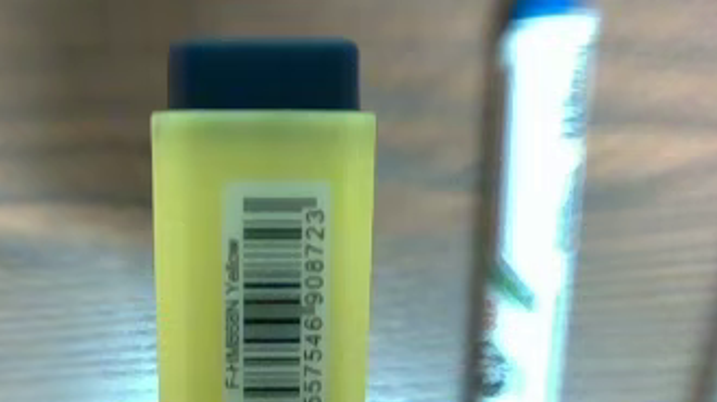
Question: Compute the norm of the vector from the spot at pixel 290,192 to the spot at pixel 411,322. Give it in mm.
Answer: 108

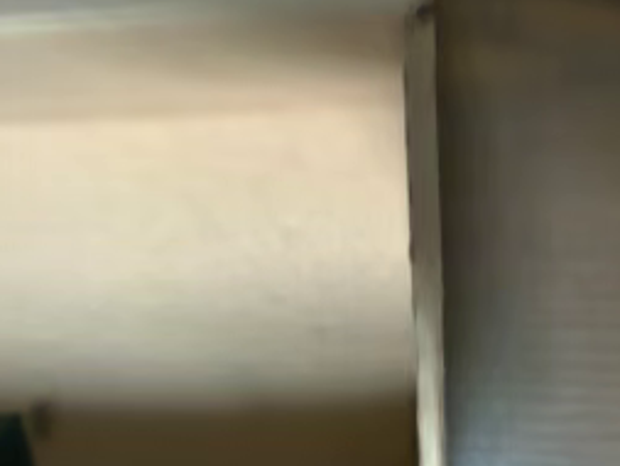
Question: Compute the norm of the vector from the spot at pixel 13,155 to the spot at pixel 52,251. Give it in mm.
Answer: 33

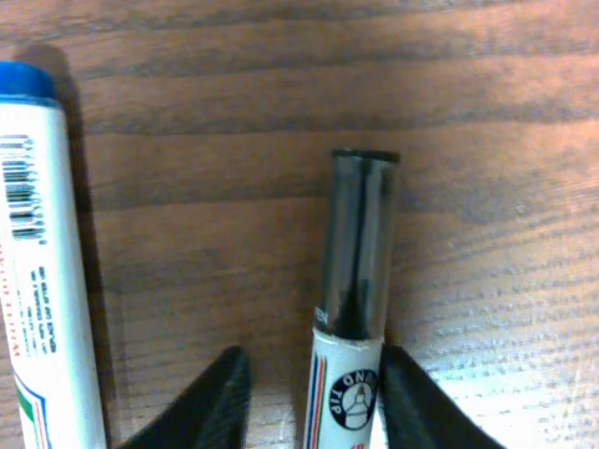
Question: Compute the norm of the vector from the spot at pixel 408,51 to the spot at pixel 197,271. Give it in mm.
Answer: 69

